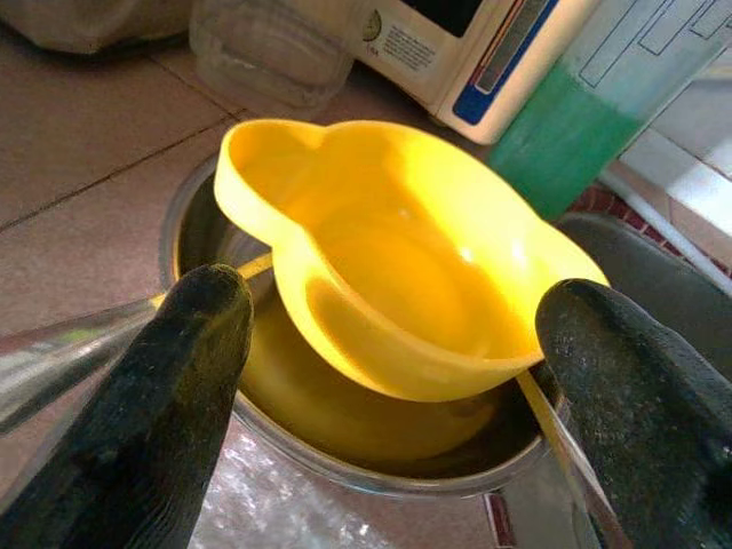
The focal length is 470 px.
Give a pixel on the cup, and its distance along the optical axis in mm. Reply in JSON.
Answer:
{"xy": [400, 275], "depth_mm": 200}

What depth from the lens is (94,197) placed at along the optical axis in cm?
18.0

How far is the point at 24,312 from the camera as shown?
14.4 cm

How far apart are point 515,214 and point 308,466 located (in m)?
0.133

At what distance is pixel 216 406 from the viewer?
7.9cm

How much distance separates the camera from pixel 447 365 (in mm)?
125

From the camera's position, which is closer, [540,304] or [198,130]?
[540,304]

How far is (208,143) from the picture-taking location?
0.222 meters

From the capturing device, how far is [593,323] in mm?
83

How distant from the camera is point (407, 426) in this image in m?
0.159

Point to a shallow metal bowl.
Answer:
[342, 458]

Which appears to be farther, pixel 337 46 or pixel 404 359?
pixel 337 46

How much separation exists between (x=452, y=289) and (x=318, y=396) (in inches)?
3.18

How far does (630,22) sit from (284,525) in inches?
9.92

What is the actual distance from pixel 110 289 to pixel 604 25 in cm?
24.7

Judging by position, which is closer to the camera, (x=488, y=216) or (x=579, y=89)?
(x=488, y=216)

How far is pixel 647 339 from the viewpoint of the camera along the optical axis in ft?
0.242

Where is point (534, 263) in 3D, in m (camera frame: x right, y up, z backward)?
(0.068, 0.005, -0.189)

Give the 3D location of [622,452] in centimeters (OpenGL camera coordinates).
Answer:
(4.1, -2.8, -7.3)
